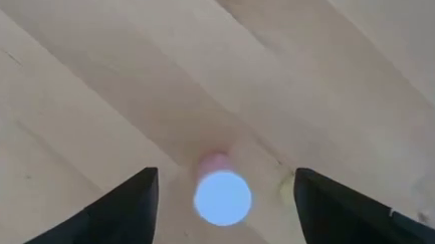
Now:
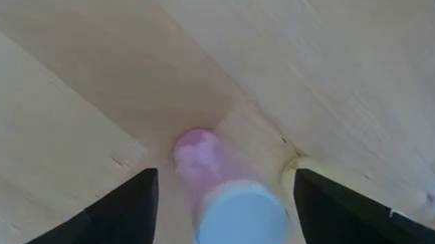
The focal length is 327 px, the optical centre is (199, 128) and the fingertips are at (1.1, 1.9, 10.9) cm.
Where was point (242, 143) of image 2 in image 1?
[247, 163]
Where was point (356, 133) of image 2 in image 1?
[339, 158]
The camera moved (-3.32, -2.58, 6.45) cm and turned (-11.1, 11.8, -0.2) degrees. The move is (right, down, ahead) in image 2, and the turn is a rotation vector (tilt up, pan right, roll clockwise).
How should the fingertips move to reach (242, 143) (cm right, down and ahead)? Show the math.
Same point in image 1: (247, 163)
Lens distortion: small
Without the rotation = (247, 163) rotated by (11.1, -11.8, 0.2) degrees = (179, 99)
Parallax in x = 179 − 242 = -63 px
Pixels from centre = 179 − 199 = -20 px
Depth = (focal length × move right − pixels from centre × move ahead) ÷ parallax = (327 × (-3.32) − (-20) × 6.45) ÷ (-63) = (-1085.64 − (-129)) ÷ (-63) = -956.64 ÷ (-63) = 15.2 cm
Right of the camera = (x − centre x) × depth ÷ focal length = (242 − 199) × 15.2 ÷ 327 = 2.0 cm
Down from the camera = (y − centre y) × depth ÷ focal length = (143 − 128) × 15.2 ÷ 327 = 0.7 cm
Offset = (right, down, depth) − fingertips = (2.0, 0.7, 15.2) − (1.1, 1.9, 10.9) = (0.9, -1.2, 4.3) cm
Would the fingertips close on that exact spot? no
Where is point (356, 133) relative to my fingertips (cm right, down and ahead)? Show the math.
Same point in image 1: (339, 158)
Lens distortion: small
Without the rotation = (339, 158) rotated by (11.1, -11.8, 0.2) degrees = (265, 95)
Parallax in x = 265 − 356 = -91 px
Pixels from centre = 265 − 199 = 66 px
Depth = (focal length × move right − pixels from centre × move ahead) ÷ parallax = (327 × (-3.32) − 66 × 6.45) ÷ (-91) = (-1085.64 − 425.7) ÷ (-91) = -1511.34 ÷ (-91) = 16.6 cm
Right of the camera = (x − centre x) × depth ÷ focal length = (356 − 199) × 16.6 ÷ 327 = 8.0 cm
Down from the camera = (y − centre y) × depth ÷ focal length = (133 − 128) × 16.6 ÷ 327 = 0.3 cm
Offset = (right, down, depth) − fingertips = (8.0, 0.3, 16.6) − (1.1, 1.9, 10.9) = (6.9, -1.6, 5.7) cm
Would the fingertips close on that exact spot? no
